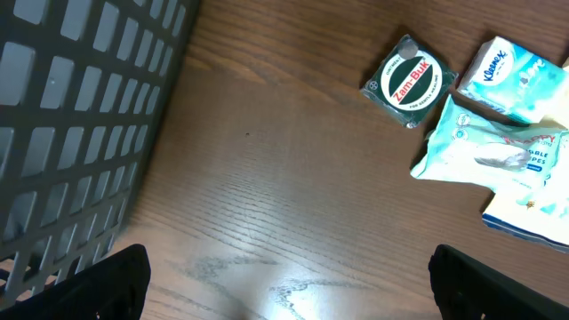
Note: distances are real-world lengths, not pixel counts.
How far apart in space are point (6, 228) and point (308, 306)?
0.27 meters

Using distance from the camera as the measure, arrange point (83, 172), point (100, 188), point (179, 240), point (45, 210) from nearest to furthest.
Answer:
1. point (45, 210)
2. point (83, 172)
3. point (100, 188)
4. point (179, 240)

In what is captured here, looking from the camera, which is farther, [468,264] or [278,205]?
[278,205]

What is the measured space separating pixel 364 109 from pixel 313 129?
5.6 cm

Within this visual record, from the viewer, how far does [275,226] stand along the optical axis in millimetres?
311

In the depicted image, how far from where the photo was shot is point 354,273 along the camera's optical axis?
0.31m

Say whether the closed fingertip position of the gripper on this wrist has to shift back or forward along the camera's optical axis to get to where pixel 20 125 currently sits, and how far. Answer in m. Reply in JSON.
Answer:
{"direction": "forward", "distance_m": 0.033}

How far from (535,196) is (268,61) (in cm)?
29.2

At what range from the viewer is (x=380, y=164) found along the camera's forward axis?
0.977ft

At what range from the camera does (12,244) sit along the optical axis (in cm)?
14.9

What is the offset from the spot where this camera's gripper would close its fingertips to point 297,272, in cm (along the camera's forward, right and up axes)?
(21.8, 1.2, -8.8)

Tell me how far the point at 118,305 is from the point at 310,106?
0.806 ft

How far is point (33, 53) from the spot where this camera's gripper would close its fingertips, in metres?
0.14

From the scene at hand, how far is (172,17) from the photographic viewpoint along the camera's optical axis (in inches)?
8.99

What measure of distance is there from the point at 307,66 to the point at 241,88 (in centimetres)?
7.1

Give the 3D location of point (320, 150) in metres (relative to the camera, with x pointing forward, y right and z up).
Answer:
(0.300, 0.035, 0.010)

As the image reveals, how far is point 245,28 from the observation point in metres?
0.29

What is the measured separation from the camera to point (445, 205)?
0.30 m

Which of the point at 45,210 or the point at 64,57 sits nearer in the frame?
the point at 64,57

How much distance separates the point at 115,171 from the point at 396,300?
0.30m

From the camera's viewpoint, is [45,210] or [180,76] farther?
[180,76]

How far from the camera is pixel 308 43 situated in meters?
0.29

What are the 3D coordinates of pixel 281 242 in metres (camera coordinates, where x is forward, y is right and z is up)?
(0.312, -0.006, -0.088)

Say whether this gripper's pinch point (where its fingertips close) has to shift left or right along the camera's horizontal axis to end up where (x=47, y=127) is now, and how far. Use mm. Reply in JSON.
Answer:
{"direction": "left", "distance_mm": 120}

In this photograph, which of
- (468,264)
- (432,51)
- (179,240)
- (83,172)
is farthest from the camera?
(179,240)

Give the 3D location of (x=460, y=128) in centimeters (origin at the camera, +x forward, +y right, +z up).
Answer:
(26.1, 15.9, 2.9)

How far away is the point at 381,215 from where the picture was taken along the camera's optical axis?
30.3cm
